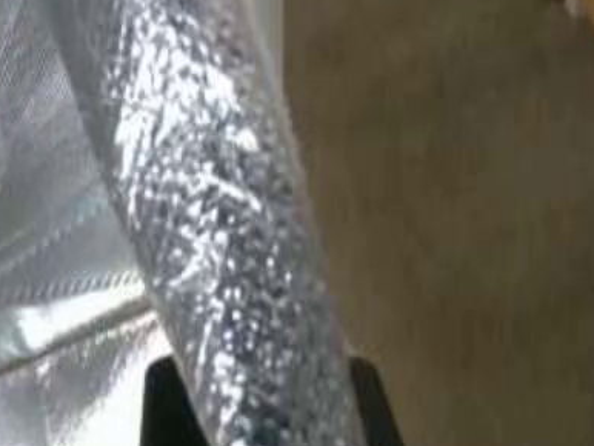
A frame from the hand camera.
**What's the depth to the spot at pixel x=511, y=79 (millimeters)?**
roughly 1187 millimeters

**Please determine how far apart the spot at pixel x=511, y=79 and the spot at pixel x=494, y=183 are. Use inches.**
roughly 6.2 inches

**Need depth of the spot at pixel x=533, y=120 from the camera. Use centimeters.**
roughly 114.6 centimeters

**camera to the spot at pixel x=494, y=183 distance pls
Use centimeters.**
roughly 109.4 centimeters

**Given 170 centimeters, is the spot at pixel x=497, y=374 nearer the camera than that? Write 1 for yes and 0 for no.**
1

